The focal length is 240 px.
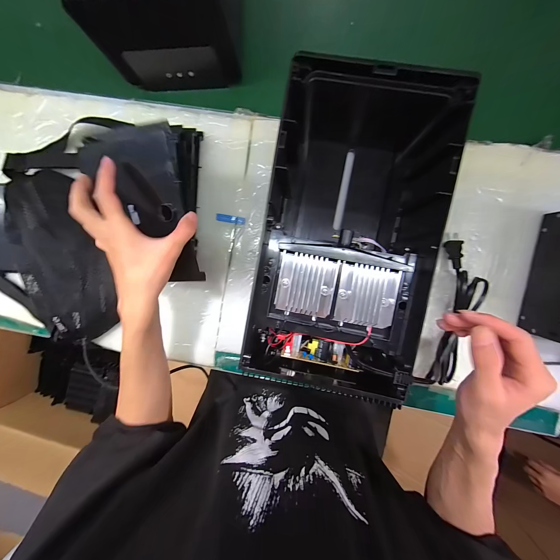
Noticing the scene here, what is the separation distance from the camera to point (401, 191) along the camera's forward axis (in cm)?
35.7

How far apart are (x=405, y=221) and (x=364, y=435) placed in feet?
1.171

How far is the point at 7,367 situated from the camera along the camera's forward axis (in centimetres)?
86.1

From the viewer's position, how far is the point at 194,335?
42.2cm

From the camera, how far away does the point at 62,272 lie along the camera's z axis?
14.28 inches

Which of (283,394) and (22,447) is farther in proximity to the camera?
(22,447)

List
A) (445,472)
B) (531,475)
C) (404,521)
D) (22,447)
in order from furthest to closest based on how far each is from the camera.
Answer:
1. (22,447)
2. (531,475)
3. (445,472)
4. (404,521)

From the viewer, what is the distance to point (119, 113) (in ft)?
1.311

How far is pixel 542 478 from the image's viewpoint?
72.7cm

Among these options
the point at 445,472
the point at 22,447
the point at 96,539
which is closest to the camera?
the point at 96,539

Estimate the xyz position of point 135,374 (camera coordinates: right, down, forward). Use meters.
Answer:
(-0.175, 0.114, 0.289)

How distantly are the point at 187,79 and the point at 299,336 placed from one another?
0.450 metres

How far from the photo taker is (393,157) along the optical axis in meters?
0.366

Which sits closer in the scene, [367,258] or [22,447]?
[367,258]

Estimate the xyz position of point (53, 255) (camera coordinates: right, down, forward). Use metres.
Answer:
(-0.341, -0.037, 0.358)

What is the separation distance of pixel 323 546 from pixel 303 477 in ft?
0.167

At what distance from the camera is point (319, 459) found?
0.258m

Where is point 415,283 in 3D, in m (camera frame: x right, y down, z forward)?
(0.164, 0.005, 0.289)

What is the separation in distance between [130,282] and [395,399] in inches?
12.39

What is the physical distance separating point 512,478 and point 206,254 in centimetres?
126.9

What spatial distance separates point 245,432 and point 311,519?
0.119 m

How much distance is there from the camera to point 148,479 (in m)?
0.246

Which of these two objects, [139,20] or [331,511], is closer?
[331,511]
